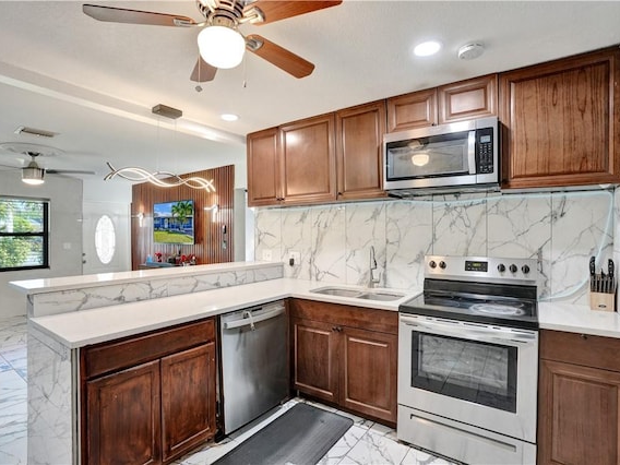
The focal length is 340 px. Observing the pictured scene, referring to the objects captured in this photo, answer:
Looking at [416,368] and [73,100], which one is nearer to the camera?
[416,368]

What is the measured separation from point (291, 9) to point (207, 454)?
7.92 feet

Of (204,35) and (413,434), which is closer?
(204,35)

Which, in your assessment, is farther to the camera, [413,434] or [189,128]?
[189,128]

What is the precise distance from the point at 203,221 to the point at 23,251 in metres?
3.08

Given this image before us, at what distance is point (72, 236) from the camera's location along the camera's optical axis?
6366mm

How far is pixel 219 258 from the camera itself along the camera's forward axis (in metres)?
5.77

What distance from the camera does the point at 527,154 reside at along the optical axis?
84.6 inches

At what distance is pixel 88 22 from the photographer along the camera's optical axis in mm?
1706

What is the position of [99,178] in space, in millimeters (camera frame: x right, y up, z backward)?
(-3998, 1029, -6533)

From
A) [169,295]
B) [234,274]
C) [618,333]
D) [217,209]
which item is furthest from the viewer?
[217,209]

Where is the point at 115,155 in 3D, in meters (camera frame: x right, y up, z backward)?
(-2.67, 1.05, -4.70)

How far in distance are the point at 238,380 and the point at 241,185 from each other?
12.1 feet

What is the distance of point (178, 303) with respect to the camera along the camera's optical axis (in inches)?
90.7

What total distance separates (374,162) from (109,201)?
7.59 meters

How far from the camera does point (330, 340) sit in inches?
99.3

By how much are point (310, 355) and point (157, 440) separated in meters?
1.15

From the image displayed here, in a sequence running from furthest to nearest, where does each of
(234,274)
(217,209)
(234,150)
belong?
1. (217,209)
2. (234,150)
3. (234,274)

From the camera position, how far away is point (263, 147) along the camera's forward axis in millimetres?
3460

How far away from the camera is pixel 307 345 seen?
104 inches

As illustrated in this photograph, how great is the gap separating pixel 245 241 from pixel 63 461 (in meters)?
4.04

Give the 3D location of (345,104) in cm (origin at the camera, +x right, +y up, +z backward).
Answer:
(29, 104, -279)

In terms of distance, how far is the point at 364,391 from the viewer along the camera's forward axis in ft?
7.83
